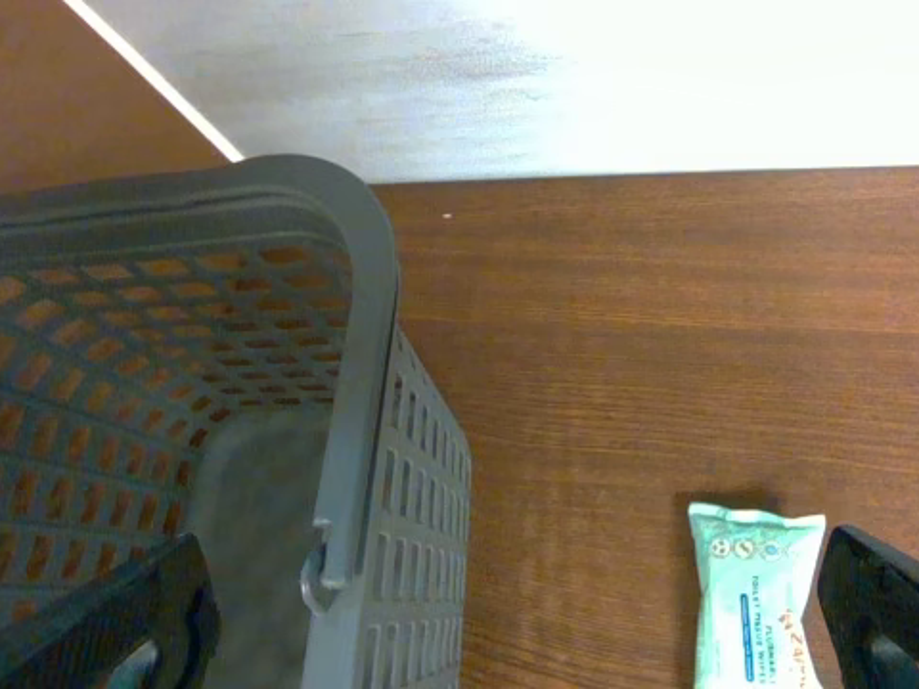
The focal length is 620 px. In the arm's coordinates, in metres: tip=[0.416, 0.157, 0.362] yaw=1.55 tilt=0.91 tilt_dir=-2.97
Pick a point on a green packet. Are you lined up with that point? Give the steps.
Green packet: pixel (757, 546)
Spot straight below the gripper: (643, 617)
Error right in the image ≈ 0.076 m
Error up in the image ≈ 0.042 m
Image right, in the arm's axes = (cos(yaw), sin(yaw)) = (cos(1.55), sin(1.55)) = (0.021, 1.000)
Image up, in the arm's axes = (-sin(yaw), cos(yaw)) = (-1.000, 0.021)
Move = error right * image right + error up * image up = 0.076 * (0.021, 1.000) + 0.042 * (-1.000, 0.021) = (-0.040, 0.077) m
New position = tip + move = (0.416, 0.157) + (-0.040, 0.077) = (0.376, 0.234) m
Length of the move = sqrt((-0.040)^2 + 0.077^2) = 0.087 m
Lined up (within 0.02 m)? 0.087 >= 0.02, so no
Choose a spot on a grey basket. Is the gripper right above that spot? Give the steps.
Grey basket: pixel (169, 385)
Spot straight below the gripper: (643, 617)
Error right in the image ≈ -0.331 m
Error up in the image ≈ 0.154 m
Image right, in the arm's axes = (cos(yaw), sin(yaw)) = (cos(1.55), sin(1.55)) = (0.021, 1.000)
Image up, in the arm's axes = (-sin(yaw), cos(yaw)) = (-1.000, 0.021)
Move = error right * image right + error up * image up = -0.331 * (0.021, 1.000) + 0.154 * (-1.000, 0.021) = (-0.161, -0.328) m
New position = tip + move = (0.416, 0.157) + (-0.161, -0.328) = (0.255, -0.171) m
Length of the move = sqrt((-0.161)^2 + (-0.328)^2) = 0.365 m
Lined up (within 0.02 m)? 0.365 >= 0.02, so no
